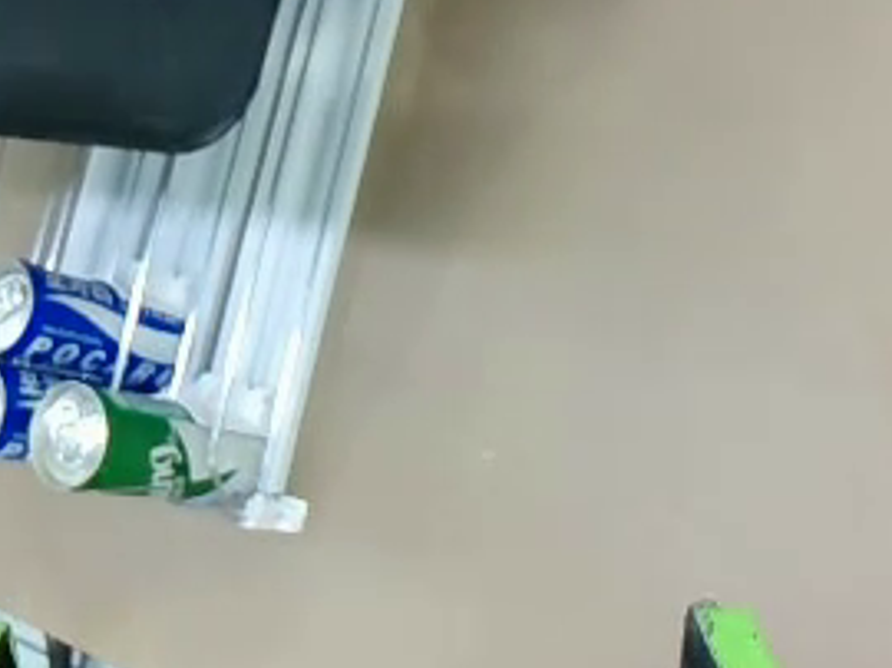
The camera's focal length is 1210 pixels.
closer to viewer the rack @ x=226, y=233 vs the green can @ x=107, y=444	green can
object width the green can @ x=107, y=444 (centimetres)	4.7
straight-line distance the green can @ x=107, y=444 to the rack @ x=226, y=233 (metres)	0.196
